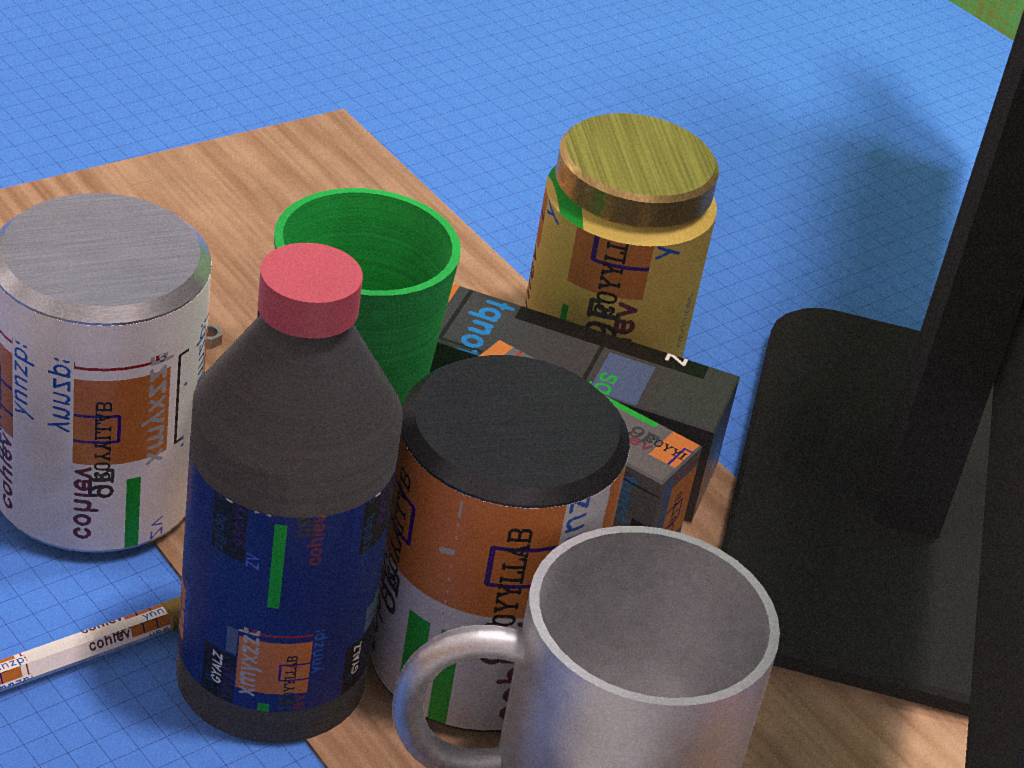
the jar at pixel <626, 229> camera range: 0.818 m.
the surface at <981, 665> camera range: 0.647 m.
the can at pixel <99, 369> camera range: 0.707 m.
